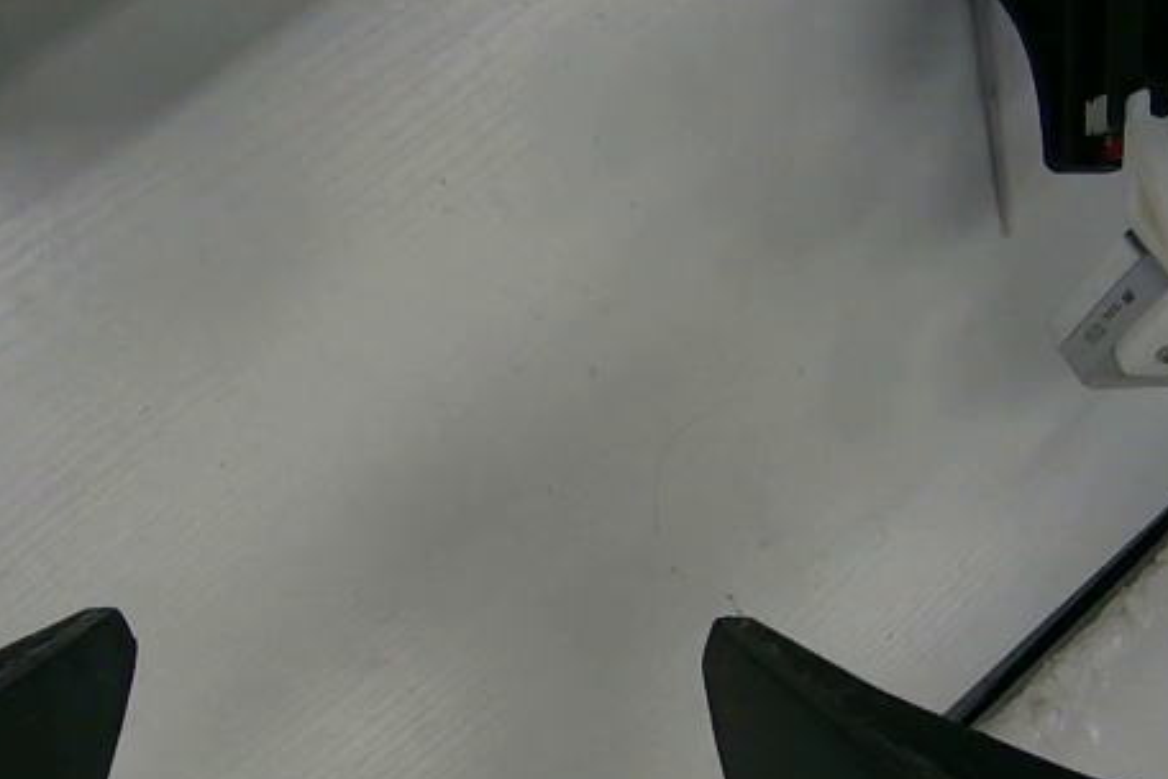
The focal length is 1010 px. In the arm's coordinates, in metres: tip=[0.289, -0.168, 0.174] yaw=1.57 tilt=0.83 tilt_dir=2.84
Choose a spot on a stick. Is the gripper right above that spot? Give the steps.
Stick: at (997, 147)
Going straight down, the gripper lands at: (277, 524)
Gap right in the picture ≈ 0.252 m
Gap up in the picture ≈ 0.127 m
Picture right, in the arm's axes = (cos(yaw), sin(yaw)) = (cos(1.57), sin(1.57)) = (0.001, 1.000)
Picture up, in the arm's axes = (-sin(yaw), cos(yaw)) = (-1.000, 0.001)
Move = gap right · picture right + gap up · picture up = 0.252 · (0.001, 1.000) + 0.127 · (-1.000, 0.001) = (-0.127, 0.252) m
New position = tip + move = (0.289, -0.168) + (-0.127, 0.252) = (0.162, 0.084) m
Length of the move = √((-0.127)² + 0.252²) = 0.282 m
Lined up (within 0.02 m)? 0.282 ≥ 0.02, so no
